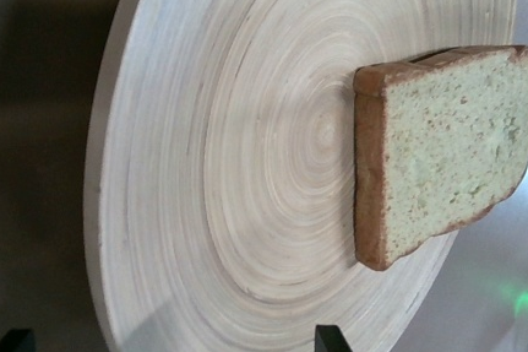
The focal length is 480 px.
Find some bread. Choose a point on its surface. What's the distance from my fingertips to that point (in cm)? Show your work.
Where the fingertips would meet: pixel (177, 337), depth ≈ 16.4 cm
Bread: pixel (446, 120), depth ≈ 26.3 cm
Ahead = object depth - fingertip depth = 26.3 - 16.4 = 9.9 cm
Right of the fingertips ≈ 14.4 cm
Down from the fingertips ≈ -8.3 cm
Distance = sqrt(ahead^2 + right^2 + down^2) = sqrt(9.9^2 + 14.4^2 + (-8.3)^2) = 19.3 cm
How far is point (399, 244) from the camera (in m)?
0.27
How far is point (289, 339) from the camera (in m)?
0.25
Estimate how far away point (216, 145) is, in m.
0.18
